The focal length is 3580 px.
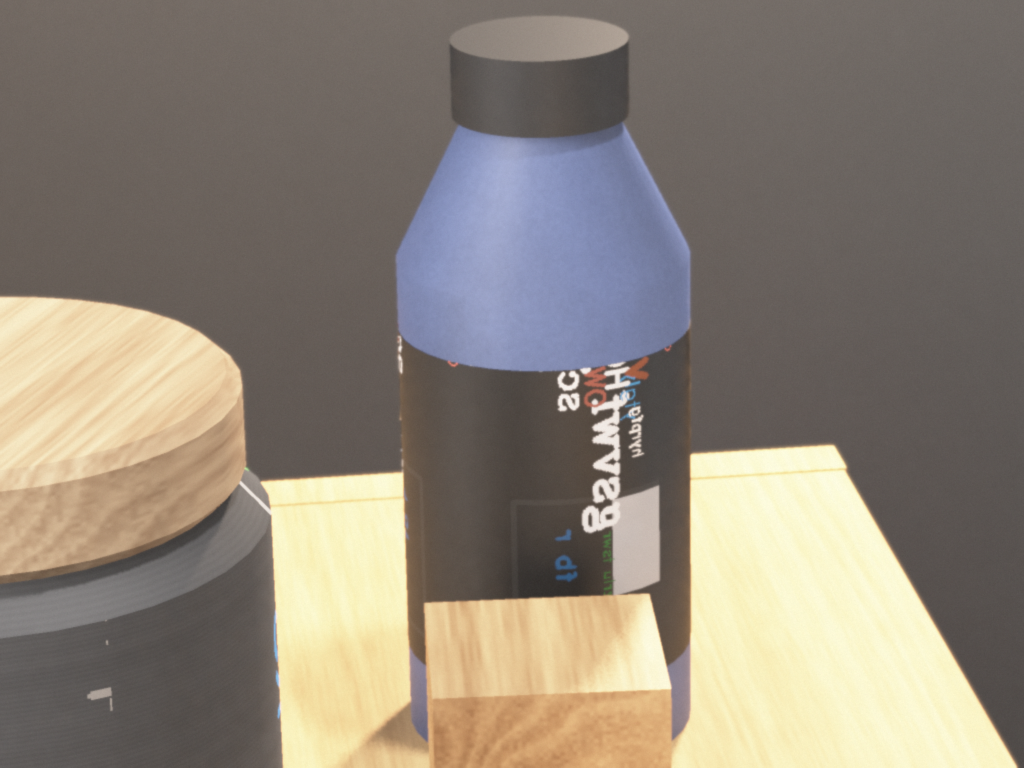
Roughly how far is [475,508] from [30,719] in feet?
0.559

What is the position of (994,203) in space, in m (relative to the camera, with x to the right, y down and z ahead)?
(0.145, -0.054, 1.078)

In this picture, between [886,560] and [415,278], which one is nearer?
[415,278]

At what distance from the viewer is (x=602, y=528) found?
0.603m

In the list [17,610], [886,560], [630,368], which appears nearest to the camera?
[17,610]

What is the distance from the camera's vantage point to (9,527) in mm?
437

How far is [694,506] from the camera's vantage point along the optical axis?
0.730 m

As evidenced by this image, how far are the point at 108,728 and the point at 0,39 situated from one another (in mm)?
543

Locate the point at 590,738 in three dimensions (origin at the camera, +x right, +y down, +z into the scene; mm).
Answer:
(12, 56, 562)

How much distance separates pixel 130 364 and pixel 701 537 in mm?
261

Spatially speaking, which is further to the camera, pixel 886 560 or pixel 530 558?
pixel 886 560

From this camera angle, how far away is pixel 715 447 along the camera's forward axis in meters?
1.075

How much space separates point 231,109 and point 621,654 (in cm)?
44.7

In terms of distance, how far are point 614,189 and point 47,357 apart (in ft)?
0.477

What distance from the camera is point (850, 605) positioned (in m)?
0.681

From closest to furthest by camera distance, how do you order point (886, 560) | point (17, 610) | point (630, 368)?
point (17, 610), point (630, 368), point (886, 560)

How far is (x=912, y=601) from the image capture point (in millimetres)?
683

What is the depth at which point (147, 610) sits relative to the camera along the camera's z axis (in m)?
0.446

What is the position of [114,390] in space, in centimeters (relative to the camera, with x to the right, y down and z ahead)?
(-5.1, 0.1, 46.2)

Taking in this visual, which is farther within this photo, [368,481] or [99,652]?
[368,481]

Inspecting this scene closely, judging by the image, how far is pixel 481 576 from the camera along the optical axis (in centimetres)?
60.7

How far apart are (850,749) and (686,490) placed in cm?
5.4

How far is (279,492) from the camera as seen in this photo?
2.429 ft
